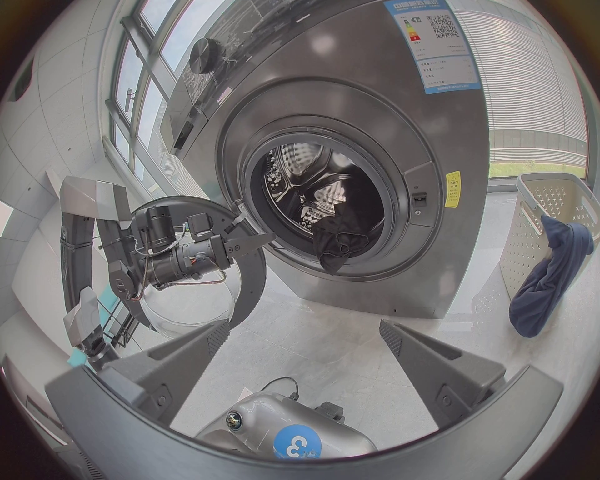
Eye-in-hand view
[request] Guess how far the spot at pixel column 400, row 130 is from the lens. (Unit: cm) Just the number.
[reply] 14.0
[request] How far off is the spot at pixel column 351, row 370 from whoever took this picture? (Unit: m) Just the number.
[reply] 0.426
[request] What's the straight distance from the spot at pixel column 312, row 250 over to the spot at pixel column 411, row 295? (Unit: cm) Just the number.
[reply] 28.9
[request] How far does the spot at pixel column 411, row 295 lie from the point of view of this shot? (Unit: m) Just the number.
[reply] 0.350
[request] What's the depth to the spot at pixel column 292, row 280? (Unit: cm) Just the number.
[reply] 60.7
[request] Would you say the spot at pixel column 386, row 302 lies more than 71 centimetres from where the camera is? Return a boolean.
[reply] false
